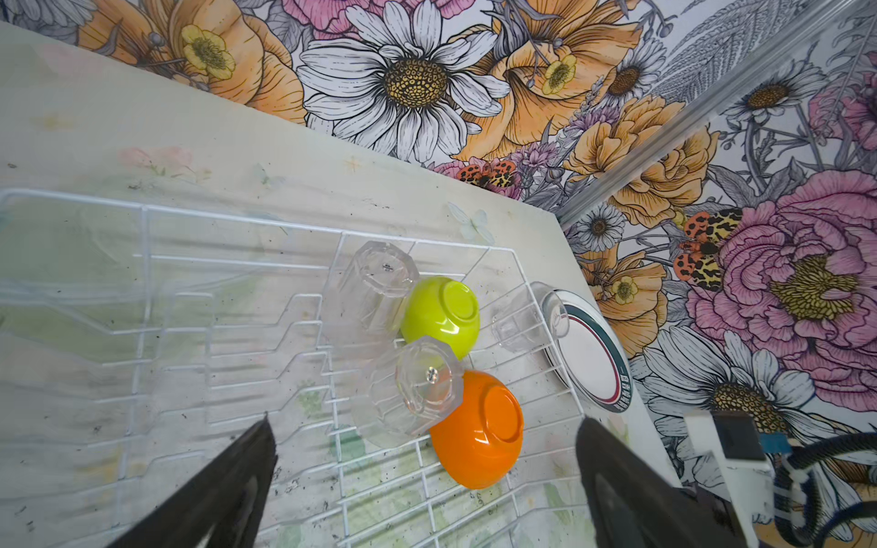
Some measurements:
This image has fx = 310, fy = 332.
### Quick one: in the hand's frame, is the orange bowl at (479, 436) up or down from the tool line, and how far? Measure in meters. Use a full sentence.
The up/down move of the end effector in its own frame that lines it up with the orange bowl at (479, 436) is 0.188 meters down.

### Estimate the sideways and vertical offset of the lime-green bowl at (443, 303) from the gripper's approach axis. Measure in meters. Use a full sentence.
Aligning the claw with the lime-green bowl at (443, 303) in the gripper's frame takes 0.022 meters to the right and 0.110 meters down.

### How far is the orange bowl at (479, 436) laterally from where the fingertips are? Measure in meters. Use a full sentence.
The horizontal offset in the image from the tool tip to the orange bowl at (479, 436) is 0.054 meters to the right.

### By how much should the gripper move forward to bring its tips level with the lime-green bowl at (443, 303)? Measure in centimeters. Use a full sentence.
Only counting the approach direction, the lime-green bowl at (443, 303) is forward of the fingertip plane by 23.8 centimeters.

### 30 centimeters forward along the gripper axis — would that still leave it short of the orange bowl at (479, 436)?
no

